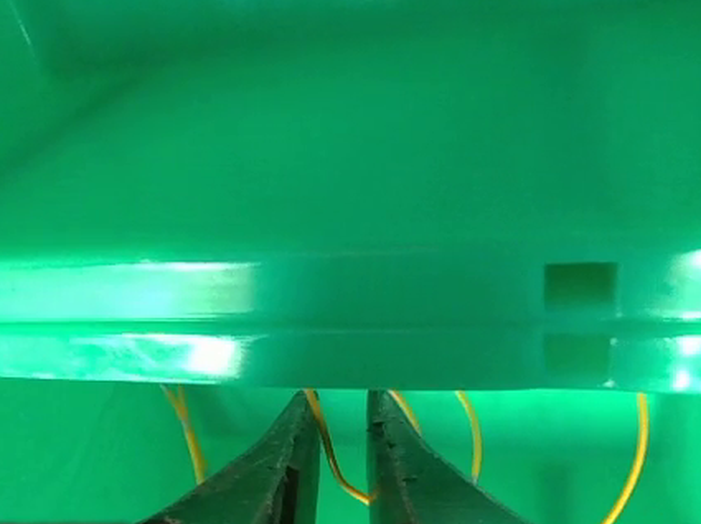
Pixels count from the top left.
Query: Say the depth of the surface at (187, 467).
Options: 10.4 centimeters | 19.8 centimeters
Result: 19.8 centimeters
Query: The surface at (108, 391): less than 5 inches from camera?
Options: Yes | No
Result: No
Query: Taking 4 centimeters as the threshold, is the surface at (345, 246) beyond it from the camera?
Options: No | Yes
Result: Yes
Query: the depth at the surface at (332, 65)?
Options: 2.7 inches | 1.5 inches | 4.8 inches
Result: 4.8 inches
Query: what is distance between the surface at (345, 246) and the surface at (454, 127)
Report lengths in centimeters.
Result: 2.9 centimeters
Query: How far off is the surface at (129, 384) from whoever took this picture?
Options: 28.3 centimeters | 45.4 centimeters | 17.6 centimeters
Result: 17.6 centimeters
